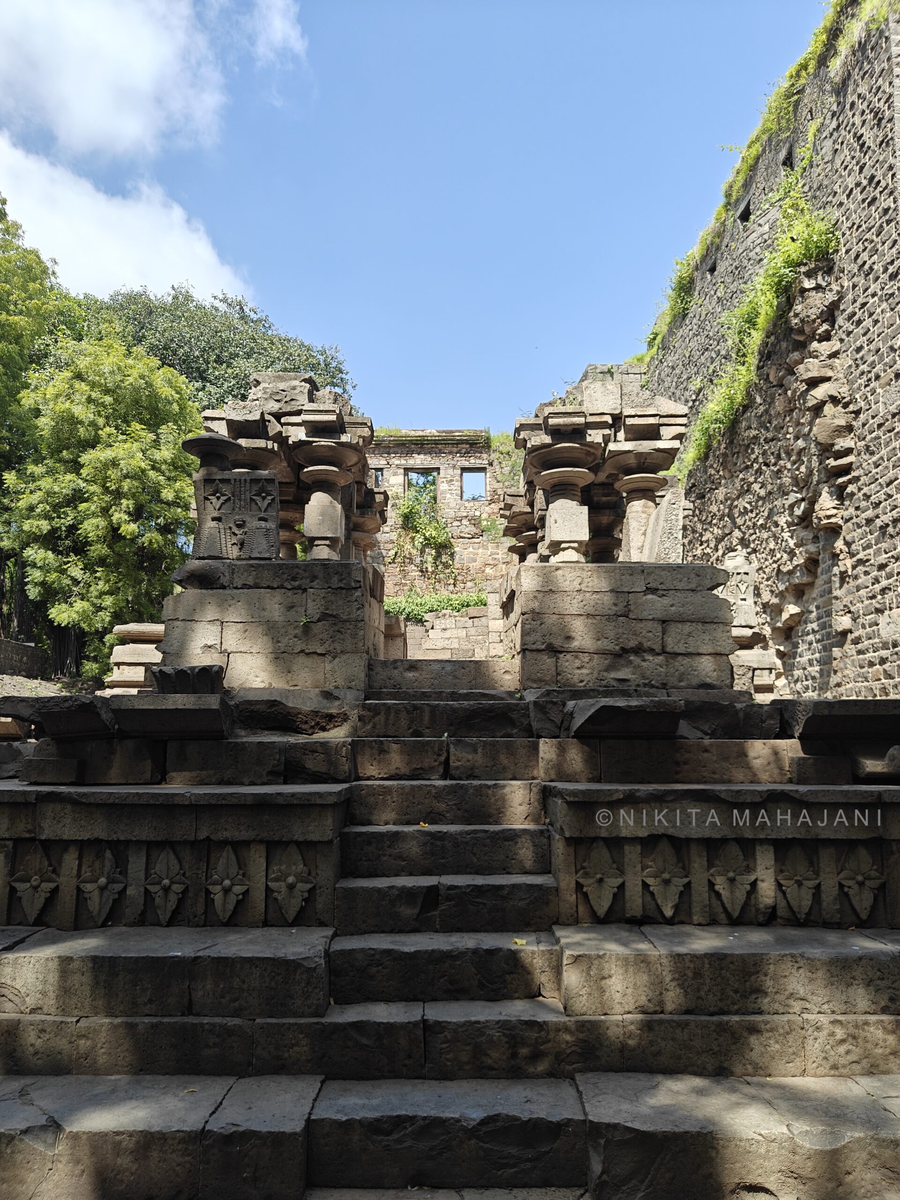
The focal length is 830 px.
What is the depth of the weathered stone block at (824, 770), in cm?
441.6
